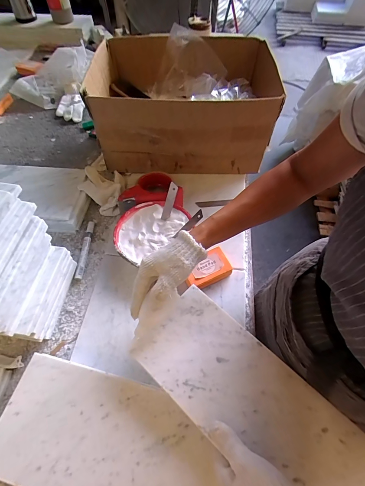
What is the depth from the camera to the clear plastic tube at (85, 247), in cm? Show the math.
Edges: (91, 221), (77, 280)
True span parallel to the image plane ≈ 13.4 cm
Span in pixels = √((91 − 77)² + (280 − 221)²) = 61 px
Focal length ≈ 260 px
Distance from the camera = focal length × true span ÷ span in pixels = 260 × 13.4 ÷ 61 = 57.1 cm
